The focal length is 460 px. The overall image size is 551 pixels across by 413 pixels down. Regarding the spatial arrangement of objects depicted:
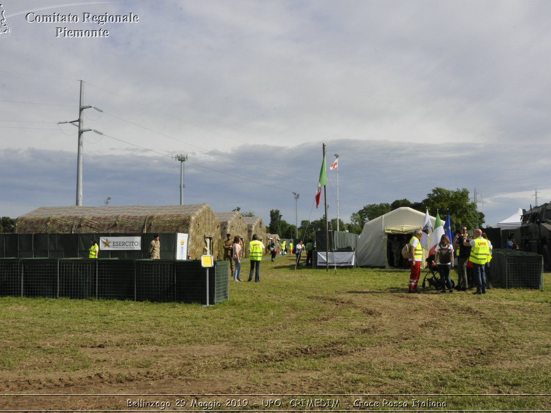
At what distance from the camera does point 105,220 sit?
30.8 meters

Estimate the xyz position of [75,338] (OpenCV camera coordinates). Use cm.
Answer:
(-344, 227, 794)

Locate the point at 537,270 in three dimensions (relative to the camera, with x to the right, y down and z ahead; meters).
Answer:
(8.04, 1.98, 13.76)

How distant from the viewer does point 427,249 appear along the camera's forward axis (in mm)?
22533

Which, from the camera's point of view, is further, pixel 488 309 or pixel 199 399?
pixel 488 309

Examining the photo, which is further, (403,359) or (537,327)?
(537,327)

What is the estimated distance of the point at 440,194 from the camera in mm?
54139

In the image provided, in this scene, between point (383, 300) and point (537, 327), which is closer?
point (537, 327)

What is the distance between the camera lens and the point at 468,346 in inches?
277

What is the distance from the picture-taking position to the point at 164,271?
11.8 m

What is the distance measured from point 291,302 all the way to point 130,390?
7.19 metres

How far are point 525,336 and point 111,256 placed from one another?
76.2ft

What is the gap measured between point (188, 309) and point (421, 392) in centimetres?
685

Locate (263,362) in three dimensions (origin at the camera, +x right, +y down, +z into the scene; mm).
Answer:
(-165, 2159, 6291)

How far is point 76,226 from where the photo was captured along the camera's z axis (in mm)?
31180

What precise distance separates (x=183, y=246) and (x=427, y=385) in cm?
2357

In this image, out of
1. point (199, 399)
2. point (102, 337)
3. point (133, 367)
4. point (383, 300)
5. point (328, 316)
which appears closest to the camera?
point (199, 399)

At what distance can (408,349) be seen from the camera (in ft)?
22.8

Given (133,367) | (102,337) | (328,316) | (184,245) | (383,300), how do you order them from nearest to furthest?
(133,367) → (102,337) → (328,316) → (383,300) → (184,245)

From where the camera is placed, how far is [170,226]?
29.0 meters

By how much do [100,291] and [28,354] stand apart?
5495 millimetres

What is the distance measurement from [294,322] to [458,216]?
4678 centimetres

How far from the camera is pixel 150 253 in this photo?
19138mm
